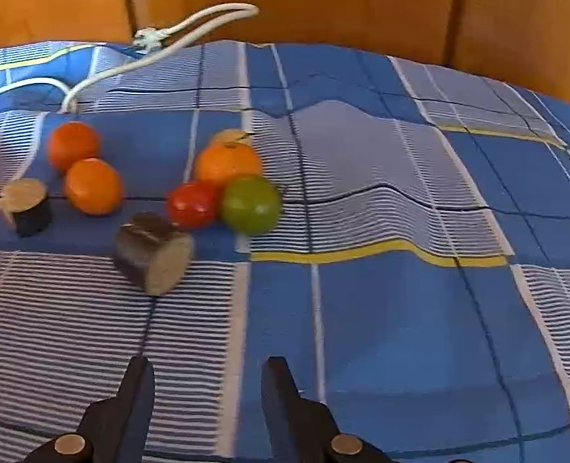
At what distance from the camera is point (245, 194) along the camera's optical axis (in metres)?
0.215

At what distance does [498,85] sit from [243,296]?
44.4cm

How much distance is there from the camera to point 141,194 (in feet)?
0.807

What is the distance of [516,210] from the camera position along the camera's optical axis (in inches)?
10.41

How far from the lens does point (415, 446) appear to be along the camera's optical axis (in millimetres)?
141

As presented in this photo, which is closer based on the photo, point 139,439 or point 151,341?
point 139,439

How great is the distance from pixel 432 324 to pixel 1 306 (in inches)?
8.84

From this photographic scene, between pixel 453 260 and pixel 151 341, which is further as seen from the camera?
pixel 453 260

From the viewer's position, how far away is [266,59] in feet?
1.312

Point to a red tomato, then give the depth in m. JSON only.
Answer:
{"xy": [192, 205], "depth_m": 0.217}

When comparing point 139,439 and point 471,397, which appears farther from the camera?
point 471,397

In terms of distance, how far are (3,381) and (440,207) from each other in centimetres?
27.5

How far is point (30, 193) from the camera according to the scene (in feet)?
0.679

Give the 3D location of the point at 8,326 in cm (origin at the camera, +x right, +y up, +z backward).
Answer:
(-13.7, -4.7, -16.3)

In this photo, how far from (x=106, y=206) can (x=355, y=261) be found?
0.147 m

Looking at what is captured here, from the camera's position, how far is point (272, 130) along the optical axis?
0.303 m

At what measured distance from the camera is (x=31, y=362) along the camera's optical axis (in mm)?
151

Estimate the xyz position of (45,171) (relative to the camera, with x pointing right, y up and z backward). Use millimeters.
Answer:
(-176, 48, -258)
